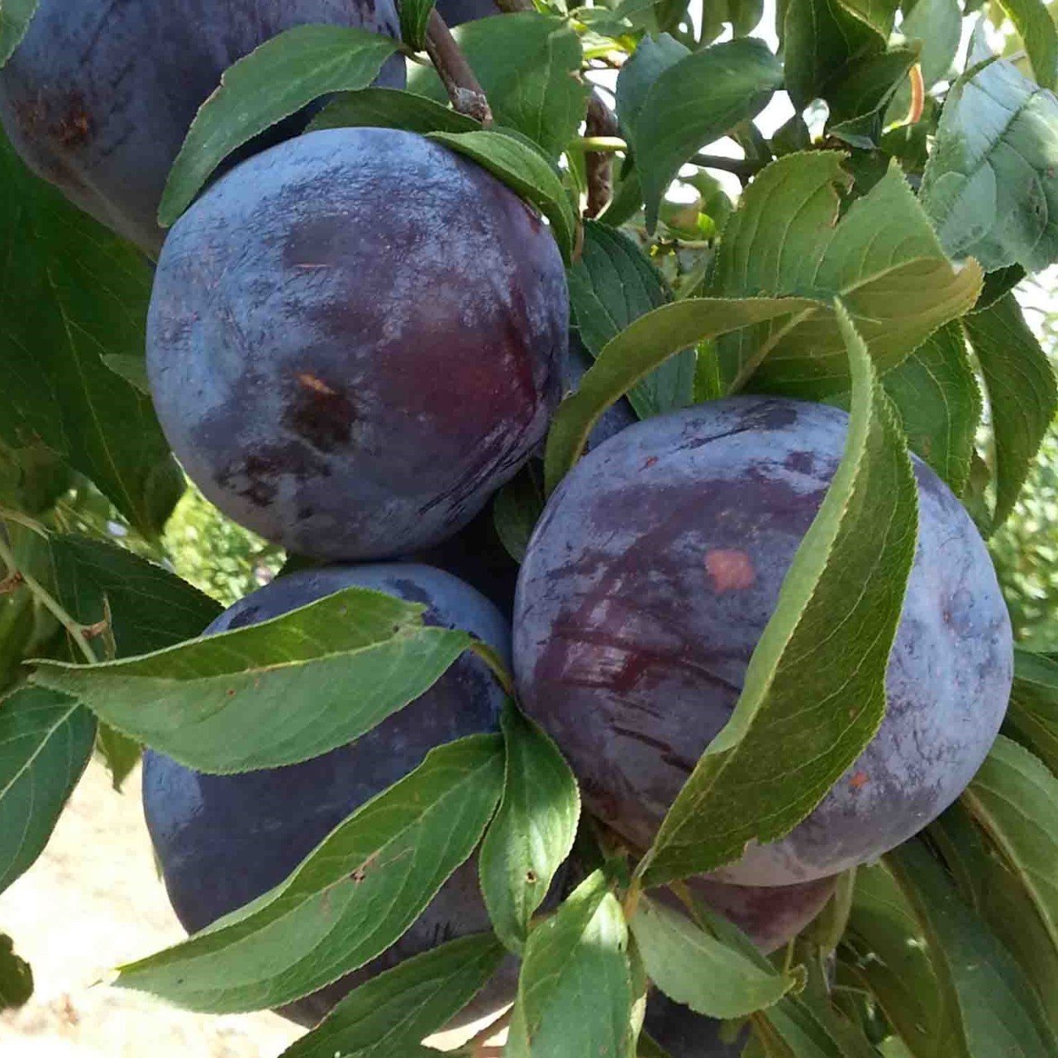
Operator: 5in wide hole, the ripe dark plum at (701, 617) pass or not
(A) Yes (B) No
Robot: A
Operator: Can you tell how far the green leaf at (809, 653) is from the camera?
(A) 8in (B) 4in (C) 15in
Robot: A
